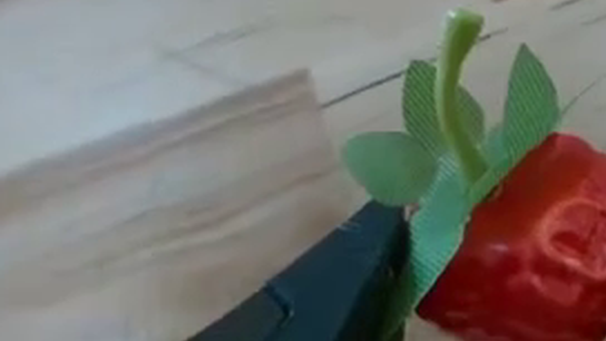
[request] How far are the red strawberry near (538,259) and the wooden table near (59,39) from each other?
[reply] about 0.108m
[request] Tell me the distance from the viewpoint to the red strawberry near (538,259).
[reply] about 0.080m
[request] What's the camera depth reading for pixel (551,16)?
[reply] about 0.137m
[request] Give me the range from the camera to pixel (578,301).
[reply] about 0.081m
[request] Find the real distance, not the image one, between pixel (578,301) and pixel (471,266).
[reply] about 0.013m
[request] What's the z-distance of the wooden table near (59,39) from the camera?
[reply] about 0.151m
